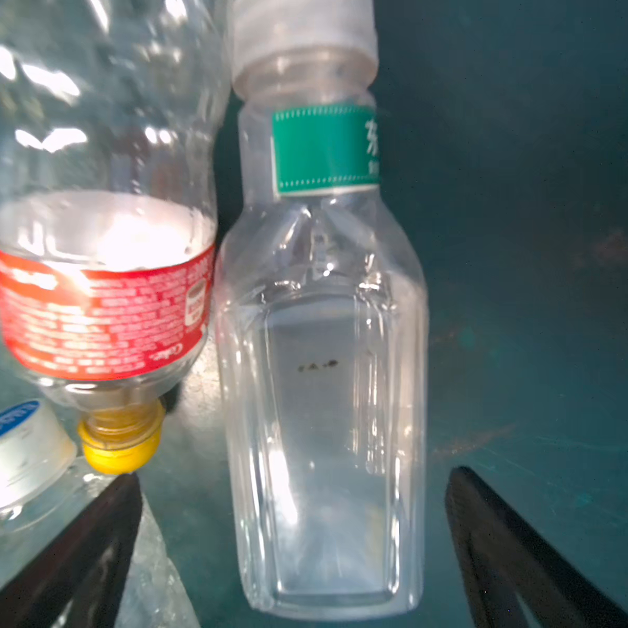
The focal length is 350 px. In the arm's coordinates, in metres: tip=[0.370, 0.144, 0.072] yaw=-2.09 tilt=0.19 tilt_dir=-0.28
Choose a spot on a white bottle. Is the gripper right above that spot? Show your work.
White bottle: at (28, 482)
Where the gripper would land: (280, 482)
Error right in the picture ≈ -0.086 m
Error up in the picture ≈ -0.018 m
Picture right, in the arm's axes = (cos(yaw), sin(yaw)) = (cos(-2.09), sin(-2.09)) = (-0.496, -0.868)
Picture up, in the arm's axes = (-sin(yaw), cos(yaw)) = (0.868, -0.496)
Move = error right × picture right + error up × picture up = -0.086 × (-0.496, -0.868) + (-0.018) × (0.868, -0.496) = (0.027, 0.084) m
Goal = tip + move = (0.370, 0.144) + (0.027, 0.084) = (0.397, 0.228) m
Length of the move = √(0.027² + 0.084²) = 0.088 m
Lined up (within 0.02 m)? 0.088 ≥ 0.02, so no
